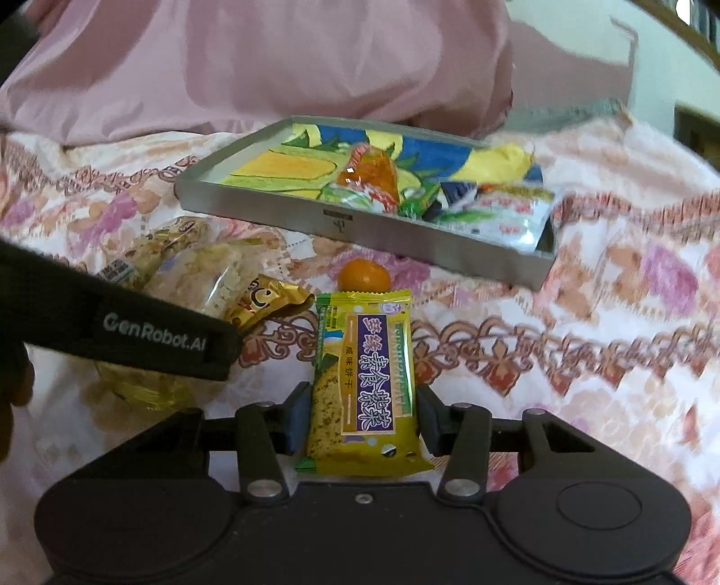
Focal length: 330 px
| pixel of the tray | (382, 234) |
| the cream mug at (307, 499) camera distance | cream mug not found |
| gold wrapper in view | yes |
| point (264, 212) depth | 27.0 centimeters |
